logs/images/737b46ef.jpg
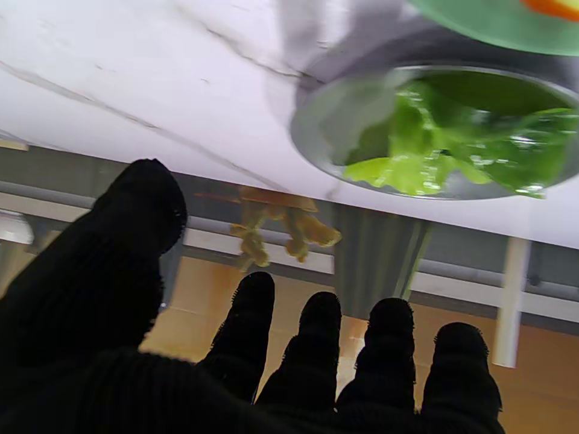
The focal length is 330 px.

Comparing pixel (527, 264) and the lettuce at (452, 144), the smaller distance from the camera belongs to the lettuce at (452, 144).
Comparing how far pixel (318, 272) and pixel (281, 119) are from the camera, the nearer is pixel (281, 119).
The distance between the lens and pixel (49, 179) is 21 in.
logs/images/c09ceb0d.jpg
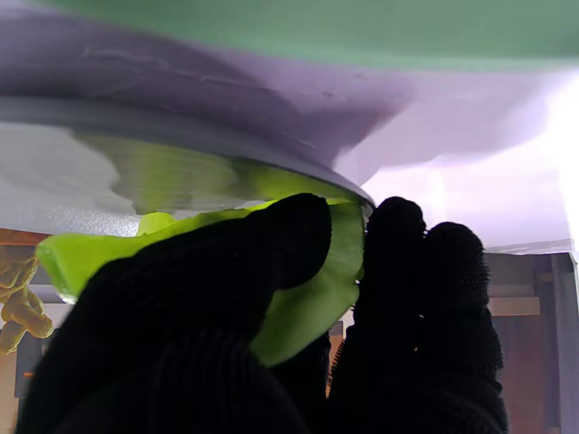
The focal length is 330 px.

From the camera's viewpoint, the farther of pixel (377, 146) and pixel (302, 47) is pixel (377, 146).
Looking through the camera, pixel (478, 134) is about 4 in away.
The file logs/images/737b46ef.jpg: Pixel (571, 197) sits 11 in from the camera.
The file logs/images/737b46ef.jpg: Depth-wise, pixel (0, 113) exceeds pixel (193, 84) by 7 in.
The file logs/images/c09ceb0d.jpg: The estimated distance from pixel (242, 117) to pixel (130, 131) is 1 in.
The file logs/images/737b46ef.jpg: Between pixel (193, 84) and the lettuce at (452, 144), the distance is 7 in.
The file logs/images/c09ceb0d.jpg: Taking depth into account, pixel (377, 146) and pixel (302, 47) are 2 in apart.
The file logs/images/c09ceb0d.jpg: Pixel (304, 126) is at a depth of 4 in.
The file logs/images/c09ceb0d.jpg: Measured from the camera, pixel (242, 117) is 4 in away.
